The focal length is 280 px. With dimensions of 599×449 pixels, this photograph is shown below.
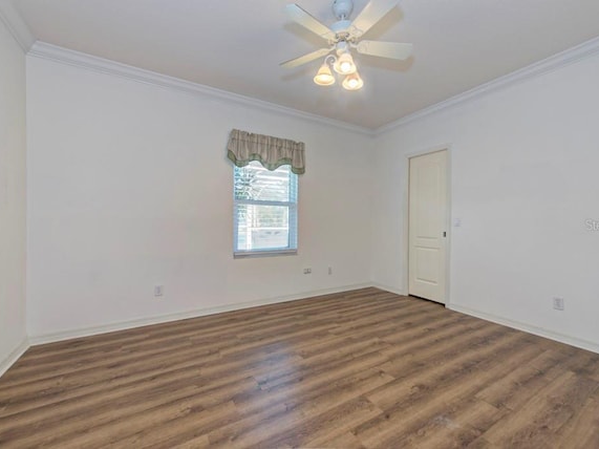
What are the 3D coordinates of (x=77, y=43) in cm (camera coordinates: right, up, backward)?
(-198, 162, -262)

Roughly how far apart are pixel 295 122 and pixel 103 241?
2770 mm

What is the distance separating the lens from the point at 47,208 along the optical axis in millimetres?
2707

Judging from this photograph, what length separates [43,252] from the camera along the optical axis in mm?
2694

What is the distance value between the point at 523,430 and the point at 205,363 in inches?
84.8

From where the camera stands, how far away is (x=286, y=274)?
4.02 m

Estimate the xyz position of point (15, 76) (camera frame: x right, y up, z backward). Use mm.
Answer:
(-2322, 1216, -2420)

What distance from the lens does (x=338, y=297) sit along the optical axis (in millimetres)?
4185

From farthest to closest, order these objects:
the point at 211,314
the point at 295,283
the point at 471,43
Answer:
the point at 295,283
the point at 211,314
the point at 471,43

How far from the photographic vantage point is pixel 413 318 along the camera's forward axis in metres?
3.28

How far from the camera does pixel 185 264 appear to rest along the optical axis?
10.9 feet

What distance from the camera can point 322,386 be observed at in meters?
1.95

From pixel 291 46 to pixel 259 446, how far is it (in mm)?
2954

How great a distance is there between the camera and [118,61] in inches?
114

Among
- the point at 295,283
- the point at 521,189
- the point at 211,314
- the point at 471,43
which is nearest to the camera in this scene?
the point at 471,43

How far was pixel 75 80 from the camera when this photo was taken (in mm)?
2809

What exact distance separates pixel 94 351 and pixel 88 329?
461 millimetres

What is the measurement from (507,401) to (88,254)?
3673 mm

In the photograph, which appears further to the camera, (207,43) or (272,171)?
(272,171)

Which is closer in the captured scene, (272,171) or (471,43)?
(471,43)

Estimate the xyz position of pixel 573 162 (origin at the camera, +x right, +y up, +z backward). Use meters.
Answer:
(2.57, 0.59, -2.54)

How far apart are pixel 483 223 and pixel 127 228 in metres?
3.99

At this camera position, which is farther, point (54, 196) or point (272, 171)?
point (272, 171)
